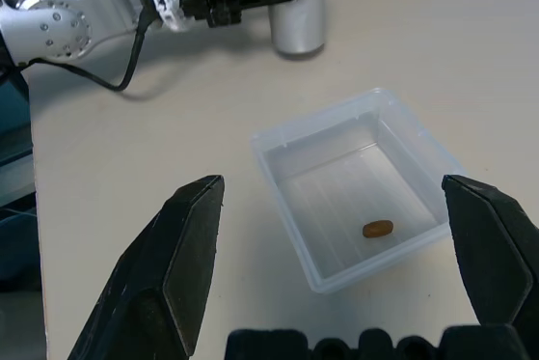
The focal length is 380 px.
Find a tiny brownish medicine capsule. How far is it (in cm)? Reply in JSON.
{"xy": [377, 230], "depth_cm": 24.6}
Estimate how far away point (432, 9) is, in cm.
42.9
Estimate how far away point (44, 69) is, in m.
0.453
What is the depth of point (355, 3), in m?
0.464
